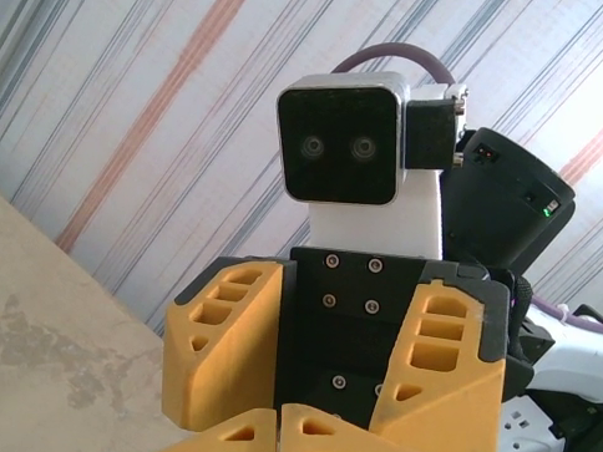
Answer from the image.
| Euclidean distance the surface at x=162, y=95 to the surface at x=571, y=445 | 685 millimetres |
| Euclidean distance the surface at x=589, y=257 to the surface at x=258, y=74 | 540 millimetres |
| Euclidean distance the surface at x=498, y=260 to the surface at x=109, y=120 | 699 millimetres |
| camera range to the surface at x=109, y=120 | 772 millimetres |
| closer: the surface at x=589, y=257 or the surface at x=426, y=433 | the surface at x=426, y=433 |
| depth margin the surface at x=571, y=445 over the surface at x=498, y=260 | 213 millimetres |
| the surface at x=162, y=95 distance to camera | 755 millimetres |
